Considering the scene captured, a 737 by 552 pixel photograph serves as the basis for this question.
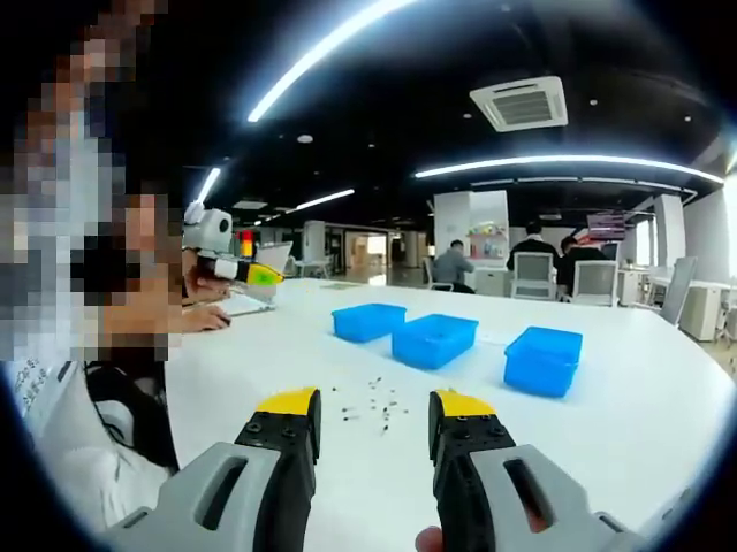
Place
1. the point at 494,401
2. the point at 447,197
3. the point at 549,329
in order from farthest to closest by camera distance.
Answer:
the point at 447,197 > the point at 549,329 > the point at 494,401

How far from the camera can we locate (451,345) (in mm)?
424

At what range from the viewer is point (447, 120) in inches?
94.82

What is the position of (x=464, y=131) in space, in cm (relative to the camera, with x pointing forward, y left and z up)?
(259.5, -117.5, 191.2)

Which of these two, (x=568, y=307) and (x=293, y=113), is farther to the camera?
(x=293, y=113)

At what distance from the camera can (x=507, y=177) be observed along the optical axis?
4.13 meters

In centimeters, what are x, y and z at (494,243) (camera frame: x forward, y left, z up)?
(374.0, -203.4, 59.3)

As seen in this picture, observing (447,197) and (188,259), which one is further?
(447,197)

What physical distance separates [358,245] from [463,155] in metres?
2.61

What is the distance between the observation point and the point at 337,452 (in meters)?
0.20

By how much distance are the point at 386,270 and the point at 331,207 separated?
1.73 meters

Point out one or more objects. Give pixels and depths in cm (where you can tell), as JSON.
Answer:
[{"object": "resistors", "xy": [387, 408], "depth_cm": 29.1}, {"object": "white table", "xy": [645, 403]}]

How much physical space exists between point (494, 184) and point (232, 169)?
5.25 metres

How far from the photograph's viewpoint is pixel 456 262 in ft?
10.27

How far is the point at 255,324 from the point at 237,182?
4.70m

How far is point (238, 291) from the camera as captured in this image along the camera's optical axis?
3.807 ft

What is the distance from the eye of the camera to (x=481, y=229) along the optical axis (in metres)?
3.91

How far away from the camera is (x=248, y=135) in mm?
2622
